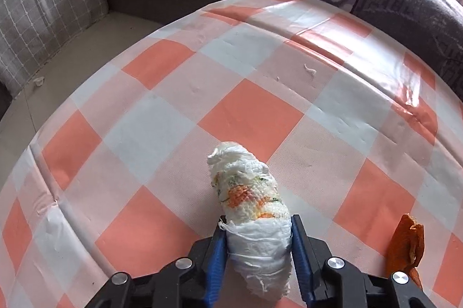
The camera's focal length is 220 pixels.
The crumpled white tissue wad at [252, 204] — depth?
Options: 37.3cm | 10.1cm | 19.5cm | 5.3cm
Answer: 10.1cm
Edge to edge, how wide is the crumpled white tissue wad at [252, 204]?
Options: 3.3cm | 1.9cm
Answer: 3.3cm
Can you estimate how far the orange-and-white checked tablecloth at [250, 116] is from the crumpled white tissue wad at [252, 204]?
Options: 3.9cm | 14.3cm | 7.5cm | 27.1cm
Answer: 7.5cm
